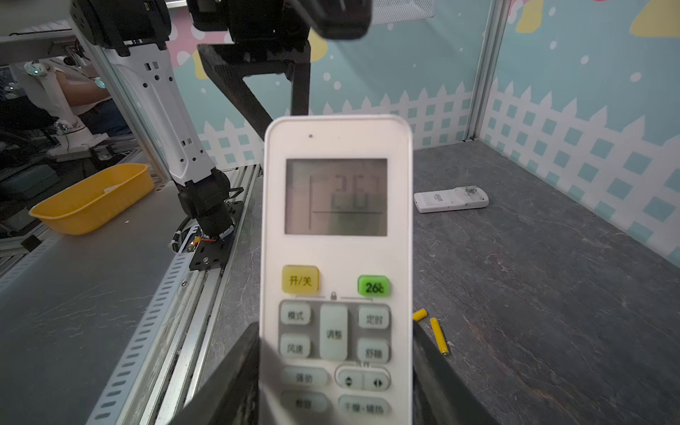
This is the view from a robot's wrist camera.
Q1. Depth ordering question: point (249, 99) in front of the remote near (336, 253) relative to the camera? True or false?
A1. False.

